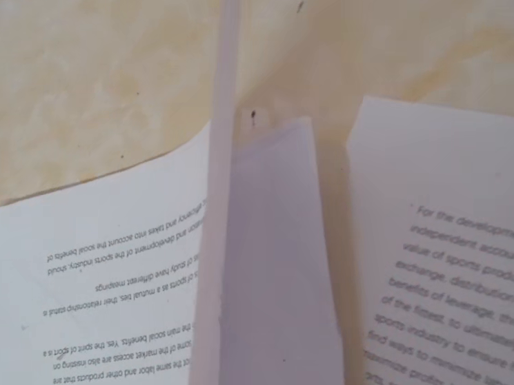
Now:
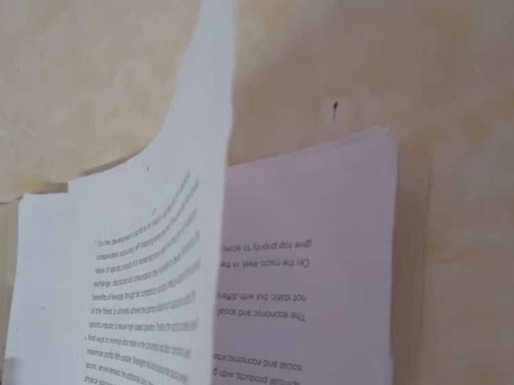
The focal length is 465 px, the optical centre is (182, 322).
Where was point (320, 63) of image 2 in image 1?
[233, 78]
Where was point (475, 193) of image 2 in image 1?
[390, 173]
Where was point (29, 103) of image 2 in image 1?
out of view
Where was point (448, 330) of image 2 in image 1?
[386, 301]
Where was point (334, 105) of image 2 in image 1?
[251, 113]
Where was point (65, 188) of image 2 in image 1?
out of view
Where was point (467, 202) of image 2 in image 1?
[384, 182]
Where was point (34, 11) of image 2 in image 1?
out of view
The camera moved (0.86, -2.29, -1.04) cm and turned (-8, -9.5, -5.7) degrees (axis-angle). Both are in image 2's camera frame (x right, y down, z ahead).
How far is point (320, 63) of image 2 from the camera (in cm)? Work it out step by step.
In image 1: (233, 78)
Lens distortion: small, but non-square pixels can throw off triangulation
Depth by eye ~ 19.0 cm
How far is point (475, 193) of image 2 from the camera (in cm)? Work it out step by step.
In image 1: (390, 173)
Lens distortion: small, but non-square pixels can throw off triangulation
Depth by eye ~ 15.5 cm
